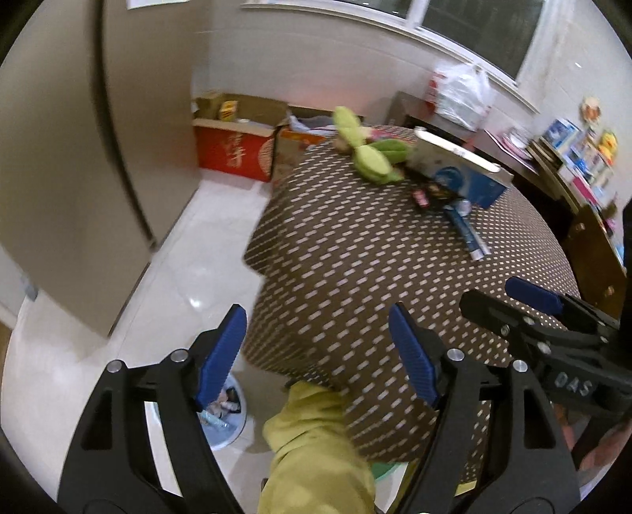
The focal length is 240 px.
- How much distance separates the camera from pixel <317, 170> in cm?
= 26.2
- How far is pixel <430, 414> from pixel <456, 201> in cm?
= 23.5
- Which is closer to where the photo was taken from, pixel <311, 443> or pixel <430, 414>?
= pixel <430, 414>
- Which is closer: pixel <426, 142>, pixel <382, 333>?
= pixel <382, 333>
- What's the depth to pixel <456, 201> in cm?
= 26.1
- What's the distance to pixel <368, 252> from the camera position in cm?
= 20.3
- What distance separates pixel <368, 252> from pixel <426, 142> in cm?
= 11.8
- Any idea how far pixel <311, 443> is from pixel <317, 170> in cm?
= 35.3
